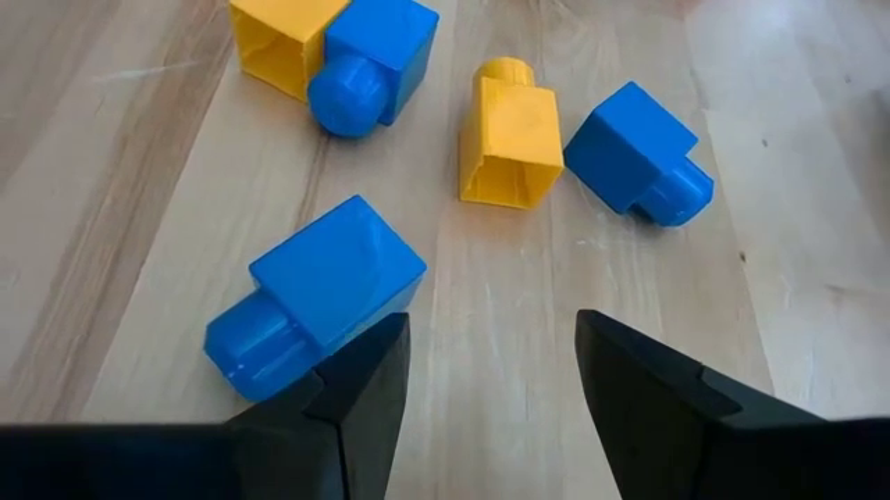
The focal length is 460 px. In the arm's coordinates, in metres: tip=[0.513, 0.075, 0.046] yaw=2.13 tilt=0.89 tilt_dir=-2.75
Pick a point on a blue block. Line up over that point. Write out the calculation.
Blue block: at (338, 277)
Where the gripper would land: (452, 377)
Error right in the image: about -0.038 m
Error up in the image: about 0.018 m
Image right, in the arm's axes = (cos(yaw), sin(yaw)) = (cos(2.13), sin(2.13)) = (-0.531, 0.848)
Image up, in the arm's axes = (-sin(yaw), cos(yaw)) = (-0.848, -0.531)
Move = error right * image right + error up * image up = -0.038 * (-0.531, 0.848) + 0.018 * (-0.848, -0.531) = (0.005, -0.042) m
New position = tip + move = (0.513, 0.075) + (0.005, -0.042) = (0.518, 0.033) m
Length of the move = sqrt(0.005^2 + (-0.042)^2) = 0.042 m
Lined up before the move (within 0.02 m)? 0.042 >= 0.02, so no
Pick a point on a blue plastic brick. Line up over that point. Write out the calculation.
Blue plastic brick: at (378, 36)
Where the gripper would land: (452, 377)
Error right in the image: about -0.035 m
Error up in the image: about 0.113 m
Image right, in the arm's axes = (cos(yaw), sin(yaw)) = (cos(2.13), sin(2.13)) = (-0.531, 0.848)
Image up, in the arm's axes = (-sin(yaw), cos(yaw)) = (-0.848, -0.531)
Move = error right * image right + error up * image up = -0.035 * (-0.531, 0.848) + 0.113 * (-0.848, -0.531) = (-0.077, -0.090) m
New position = tip + move = (0.513, 0.075) + (-0.077, -0.090) = (0.436, -0.015) m
Length of the move = sqrt((-0.077)^2 + (-0.090)^2) = 0.118 m
Lined up before the move (within 0.02 m)? 0.118 >= 0.02, so no
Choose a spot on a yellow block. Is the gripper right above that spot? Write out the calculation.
Yellow block: at (511, 143)
Where the gripper would land: (452, 377)
Error right in the image: about 0.014 m
Error up in the image: about 0.074 m
Image right, in the arm's axes = (cos(yaw), sin(yaw)) = (cos(2.13), sin(2.13)) = (-0.531, 0.848)
Image up, in the arm's axes = (-sin(yaw), cos(yaw)) = (-0.848, -0.531)
Move = error right * image right + error up * image up = 0.014 * (-0.531, 0.848) + 0.074 * (-0.848, -0.531) = (-0.070, -0.027) m
New position = tip + move = (0.513, 0.075) + (-0.070, -0.027) = (0.443, 0.048) m
Length of the move = sqrt((-0.070)^2 + (-0.027)^2) = 0.075 m
Lined up (within 0.02 m)? 0.075 >= 0.02, so no
